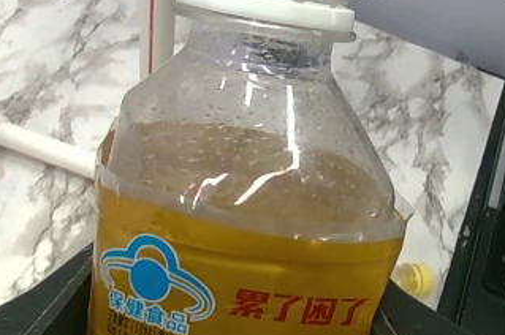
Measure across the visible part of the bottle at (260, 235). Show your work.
Actual size ≈ 4.9 cm
Opposite edges: (98, 227), (400, 243)
Size in the image = √((400 − 98)² + (243 − 227)²) = 302 px
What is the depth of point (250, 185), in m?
0.091
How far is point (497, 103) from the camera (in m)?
0.784
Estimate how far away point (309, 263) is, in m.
0.091
